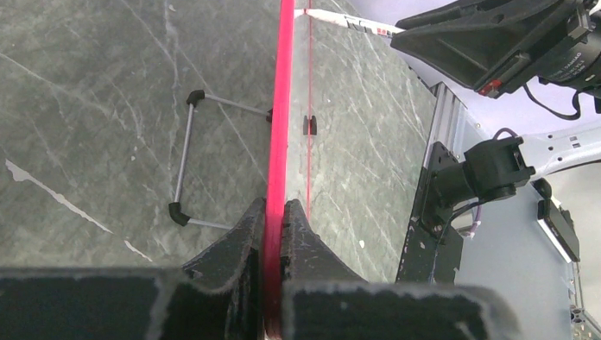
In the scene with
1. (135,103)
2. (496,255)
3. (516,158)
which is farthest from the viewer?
(496,255)

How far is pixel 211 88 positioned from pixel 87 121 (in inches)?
5.69

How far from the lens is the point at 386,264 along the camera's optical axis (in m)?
0.519

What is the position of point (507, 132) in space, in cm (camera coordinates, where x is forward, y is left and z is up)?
(86.6, -47.9, 8.7)

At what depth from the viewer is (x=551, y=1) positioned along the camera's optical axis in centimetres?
23.9

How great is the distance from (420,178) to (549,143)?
0.634 feet

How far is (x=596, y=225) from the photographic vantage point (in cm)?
96.9

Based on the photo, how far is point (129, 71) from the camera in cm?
37.9

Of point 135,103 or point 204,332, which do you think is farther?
point 135,103

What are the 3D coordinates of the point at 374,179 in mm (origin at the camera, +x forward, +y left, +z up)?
(566, -111, -15)

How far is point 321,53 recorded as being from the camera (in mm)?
595

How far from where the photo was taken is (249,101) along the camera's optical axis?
0.464m

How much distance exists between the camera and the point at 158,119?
381mm

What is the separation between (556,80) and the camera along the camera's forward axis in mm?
297

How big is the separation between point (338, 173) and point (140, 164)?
26.5 centimetres

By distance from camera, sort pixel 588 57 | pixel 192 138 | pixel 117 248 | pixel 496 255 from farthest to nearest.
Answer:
1. pixel 496 255
2. pixel 192 138
3. pixel 117 248
4. pixel 588 57

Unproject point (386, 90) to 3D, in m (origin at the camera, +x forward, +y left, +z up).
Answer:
(0.677, -0.156, 0.145)

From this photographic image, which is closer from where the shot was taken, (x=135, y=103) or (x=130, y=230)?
(x=130, y=230)

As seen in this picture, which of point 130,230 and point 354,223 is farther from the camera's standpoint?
point 354,223

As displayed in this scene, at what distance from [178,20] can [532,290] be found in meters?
0.798

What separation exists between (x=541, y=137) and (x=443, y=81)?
31.9cm

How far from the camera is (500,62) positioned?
0.956 ft

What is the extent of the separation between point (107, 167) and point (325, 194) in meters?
0.265
